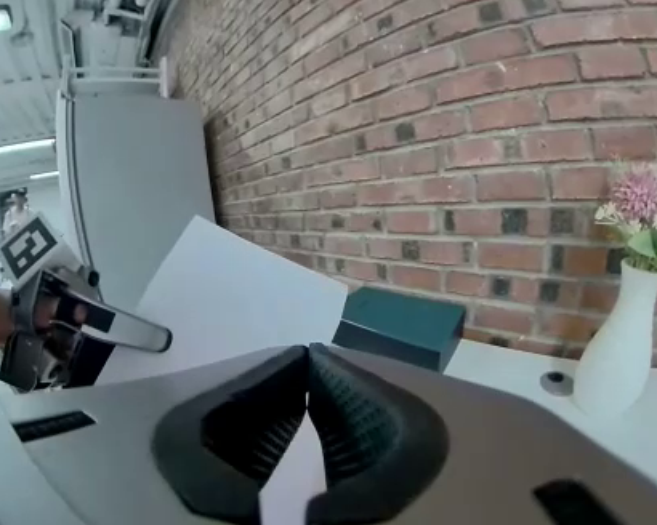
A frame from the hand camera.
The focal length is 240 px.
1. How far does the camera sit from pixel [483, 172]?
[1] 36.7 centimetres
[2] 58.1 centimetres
1
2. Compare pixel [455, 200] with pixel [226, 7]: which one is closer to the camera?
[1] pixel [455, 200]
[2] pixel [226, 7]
1
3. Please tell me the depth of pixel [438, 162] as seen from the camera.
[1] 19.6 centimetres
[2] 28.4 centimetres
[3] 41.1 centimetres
3
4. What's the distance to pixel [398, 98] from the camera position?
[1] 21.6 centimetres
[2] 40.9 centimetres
2
